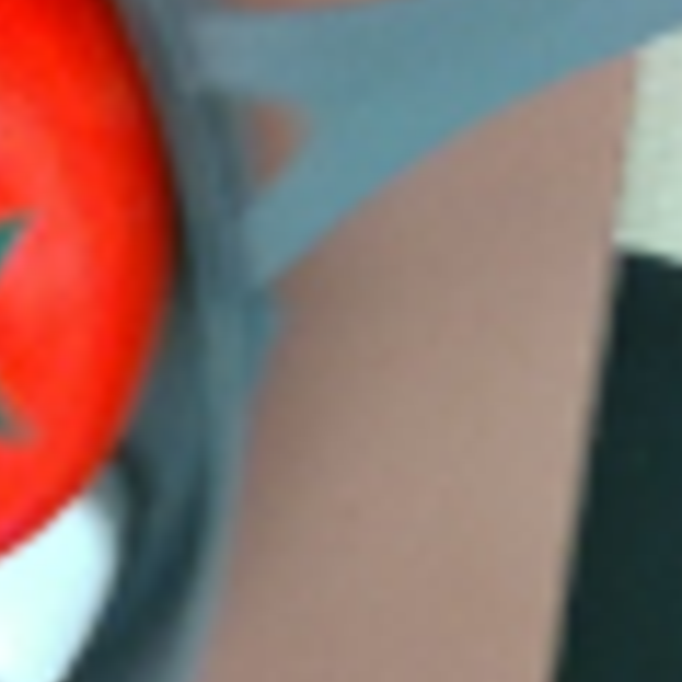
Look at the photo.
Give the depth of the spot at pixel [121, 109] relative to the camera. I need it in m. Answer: About 0.165 m.
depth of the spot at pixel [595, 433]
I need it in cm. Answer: About 22.9 cm from the camera.
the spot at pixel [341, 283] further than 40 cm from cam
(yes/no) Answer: no
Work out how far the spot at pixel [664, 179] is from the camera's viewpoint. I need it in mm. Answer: Its depth is about 218 mm.
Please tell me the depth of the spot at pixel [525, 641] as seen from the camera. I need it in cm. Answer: Its depth is about 22.2 cm.
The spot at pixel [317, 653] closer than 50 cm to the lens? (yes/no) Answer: yes
